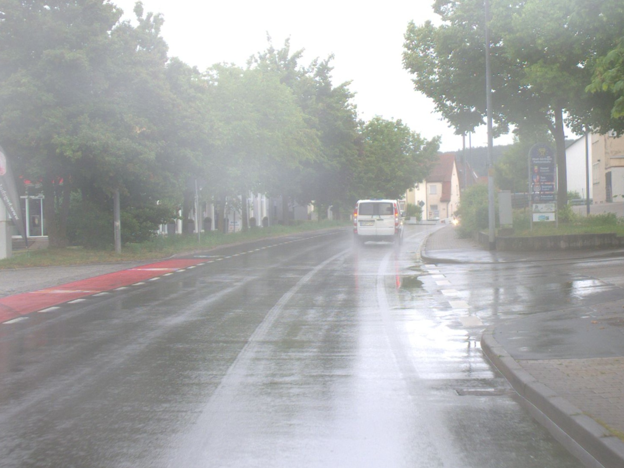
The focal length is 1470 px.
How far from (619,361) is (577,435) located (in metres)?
3.89

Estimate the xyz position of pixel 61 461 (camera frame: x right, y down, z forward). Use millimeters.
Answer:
(-1509, 1361, 8887)

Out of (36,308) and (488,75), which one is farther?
(488,75)

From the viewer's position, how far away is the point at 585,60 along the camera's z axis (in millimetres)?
41925

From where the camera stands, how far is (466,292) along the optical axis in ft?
82.6

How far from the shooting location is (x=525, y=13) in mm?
39226

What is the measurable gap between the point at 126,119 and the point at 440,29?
10060mm

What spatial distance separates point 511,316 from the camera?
20.0m

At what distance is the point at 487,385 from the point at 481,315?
7274 mm

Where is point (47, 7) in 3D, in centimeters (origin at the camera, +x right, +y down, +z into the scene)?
(-764, -652, 4264)

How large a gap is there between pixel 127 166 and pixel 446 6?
34.8 feet

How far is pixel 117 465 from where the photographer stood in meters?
8.83

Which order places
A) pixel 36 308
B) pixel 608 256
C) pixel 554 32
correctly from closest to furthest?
pixel 36 308, pixel 608 256, pixel 554 32

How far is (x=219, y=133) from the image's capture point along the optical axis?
47.5m

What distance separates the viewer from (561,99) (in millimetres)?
42838

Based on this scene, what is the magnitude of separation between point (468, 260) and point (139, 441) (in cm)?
2885

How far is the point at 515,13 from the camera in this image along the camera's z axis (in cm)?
3931

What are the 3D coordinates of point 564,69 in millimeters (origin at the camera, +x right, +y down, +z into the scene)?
(6500, -4201, 37904)

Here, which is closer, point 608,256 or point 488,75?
point 608,256

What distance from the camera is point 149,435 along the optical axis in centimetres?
1000

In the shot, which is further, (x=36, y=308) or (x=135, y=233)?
(x=135, y=233)

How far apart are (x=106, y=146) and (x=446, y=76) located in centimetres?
1049

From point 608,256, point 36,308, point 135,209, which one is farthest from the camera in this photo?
point 135,209
